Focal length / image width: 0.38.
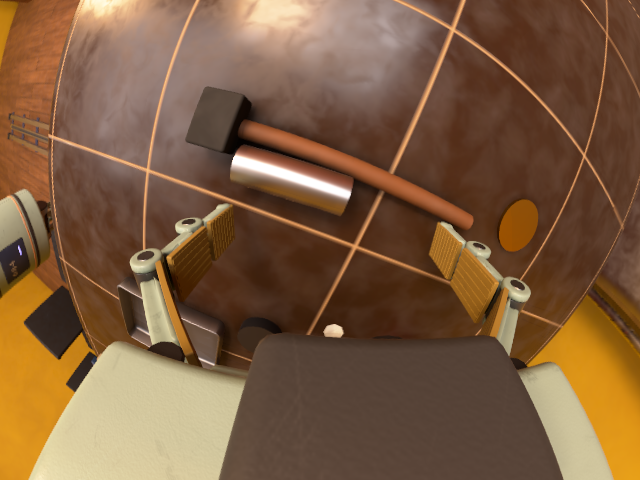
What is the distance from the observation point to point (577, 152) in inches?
6.96

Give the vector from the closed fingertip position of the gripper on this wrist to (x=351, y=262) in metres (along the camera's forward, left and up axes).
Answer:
(0.056, -0.021, -0.033)

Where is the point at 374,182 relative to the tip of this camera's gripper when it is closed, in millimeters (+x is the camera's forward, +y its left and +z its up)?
(1, -34, 41)

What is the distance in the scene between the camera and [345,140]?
0.206 metres

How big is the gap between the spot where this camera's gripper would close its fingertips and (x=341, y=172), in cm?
5.0

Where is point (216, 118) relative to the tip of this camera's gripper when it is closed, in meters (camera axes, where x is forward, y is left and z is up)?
(-0.035, 0.097, 0.090)

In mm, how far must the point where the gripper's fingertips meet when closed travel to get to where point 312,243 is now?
54

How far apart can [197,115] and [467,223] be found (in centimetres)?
26.9

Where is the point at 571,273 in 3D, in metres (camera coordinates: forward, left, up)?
(0.255, -0.429, -0.057)

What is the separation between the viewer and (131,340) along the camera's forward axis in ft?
1.223

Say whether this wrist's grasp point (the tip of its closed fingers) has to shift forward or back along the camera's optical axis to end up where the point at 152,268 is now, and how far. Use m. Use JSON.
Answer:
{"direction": "back", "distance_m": 0.096}

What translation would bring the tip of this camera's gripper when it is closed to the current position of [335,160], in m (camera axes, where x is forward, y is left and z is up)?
(-0.007, 0.000, 0.058)

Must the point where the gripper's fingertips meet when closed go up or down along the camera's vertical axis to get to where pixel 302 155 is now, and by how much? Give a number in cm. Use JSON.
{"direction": "up", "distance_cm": 6.3}

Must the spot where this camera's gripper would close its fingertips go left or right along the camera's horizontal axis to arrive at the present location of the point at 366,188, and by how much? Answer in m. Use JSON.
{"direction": "right", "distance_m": 0.031}

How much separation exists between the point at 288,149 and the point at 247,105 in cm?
5.4

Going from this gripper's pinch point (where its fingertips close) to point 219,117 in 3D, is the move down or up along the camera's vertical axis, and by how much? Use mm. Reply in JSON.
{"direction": "up", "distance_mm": 90}

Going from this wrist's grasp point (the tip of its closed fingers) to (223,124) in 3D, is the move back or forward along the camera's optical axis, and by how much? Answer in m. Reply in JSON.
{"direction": "back", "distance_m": 0.034}

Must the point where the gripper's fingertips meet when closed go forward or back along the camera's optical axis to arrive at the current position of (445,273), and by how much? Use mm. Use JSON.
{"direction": "back", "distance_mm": 31}

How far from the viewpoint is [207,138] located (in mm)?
173
